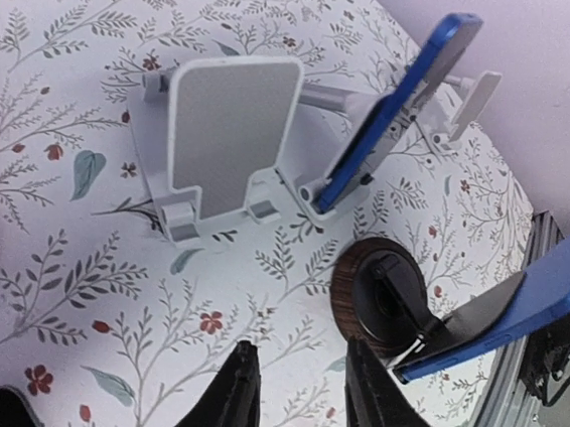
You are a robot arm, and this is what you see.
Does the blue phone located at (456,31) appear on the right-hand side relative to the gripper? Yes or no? Yes
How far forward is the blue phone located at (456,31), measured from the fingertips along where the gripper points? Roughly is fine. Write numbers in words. Eight centimetres
